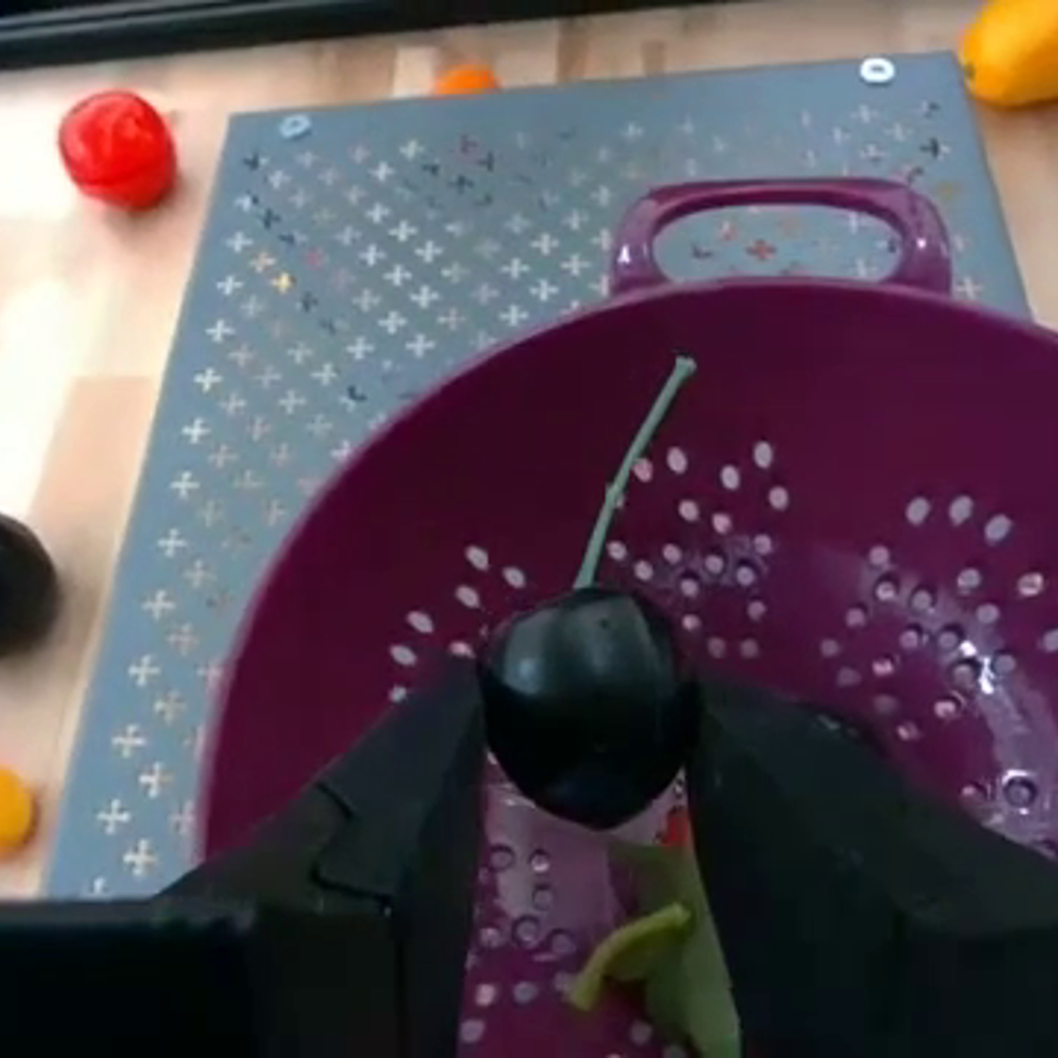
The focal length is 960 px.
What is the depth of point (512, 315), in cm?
24.5
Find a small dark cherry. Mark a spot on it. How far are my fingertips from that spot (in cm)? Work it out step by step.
Where the fingertips would meet: pixel (584, 704), depth ≈ 11.0 cm
Small dark cherry: pixel (583, 706), depth ≈ 9.8 cm
Forward = object depth − fingertip depth = 9.8 − 11.0 = -1.2 cm
Right of the fingertips ≈ -0.1 cm
Down from the fingertips ≈ -0.2 cm
Distance = √(forward² + right² + down²) = √((-1.2)² + (-0.1)² + (-0.2)²) = 1.2 cm
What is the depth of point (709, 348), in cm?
15.7
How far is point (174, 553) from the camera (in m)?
0.225
